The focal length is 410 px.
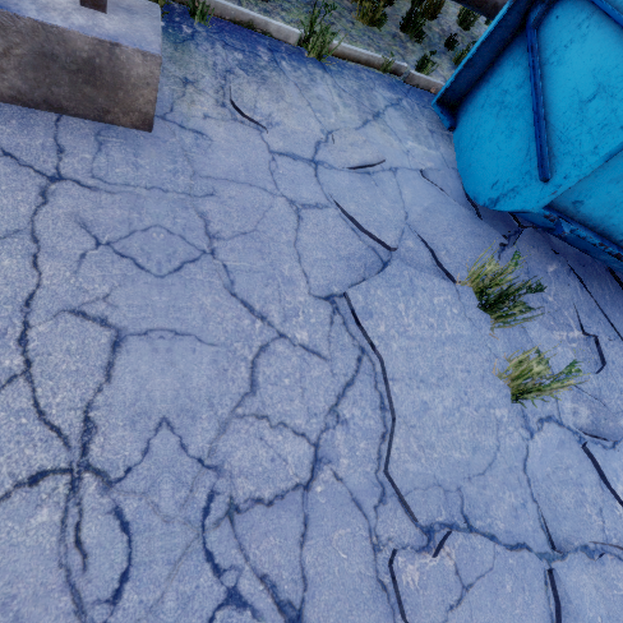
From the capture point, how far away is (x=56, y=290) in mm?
2087

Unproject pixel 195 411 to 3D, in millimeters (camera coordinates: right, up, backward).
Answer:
(-589, -504, -2090)

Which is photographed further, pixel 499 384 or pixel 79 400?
pixel 499 384

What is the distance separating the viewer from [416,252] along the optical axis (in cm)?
348

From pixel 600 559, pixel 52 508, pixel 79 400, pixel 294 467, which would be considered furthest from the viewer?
pixel 600 559

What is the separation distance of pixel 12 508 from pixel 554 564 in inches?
114

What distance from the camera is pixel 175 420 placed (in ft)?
6.66

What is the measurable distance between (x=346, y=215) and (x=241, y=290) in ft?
4.05

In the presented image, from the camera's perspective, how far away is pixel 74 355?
77.9 inches

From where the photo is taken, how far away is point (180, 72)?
132 inches

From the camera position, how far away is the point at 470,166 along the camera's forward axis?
14.1ft

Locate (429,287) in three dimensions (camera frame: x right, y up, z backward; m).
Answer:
(0.92, 0.19, -3.20)

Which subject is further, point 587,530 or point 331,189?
point 331,189

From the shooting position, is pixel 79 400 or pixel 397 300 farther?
pixel 397 300

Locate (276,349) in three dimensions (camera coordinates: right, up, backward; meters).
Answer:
(-0.21, -0.22, -2.46)

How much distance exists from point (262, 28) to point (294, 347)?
361cm

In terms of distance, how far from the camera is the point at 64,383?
6.25 feet

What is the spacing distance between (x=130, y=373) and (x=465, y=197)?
365 centimetres

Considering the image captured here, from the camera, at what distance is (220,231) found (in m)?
2.71

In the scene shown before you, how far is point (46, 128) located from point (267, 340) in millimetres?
1944

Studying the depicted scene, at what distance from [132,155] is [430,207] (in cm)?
265

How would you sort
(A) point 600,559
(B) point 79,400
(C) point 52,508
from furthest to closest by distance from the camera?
(A) point 600,559, (B) point 79,400, (C) point 52,508

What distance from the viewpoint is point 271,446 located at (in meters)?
2.17
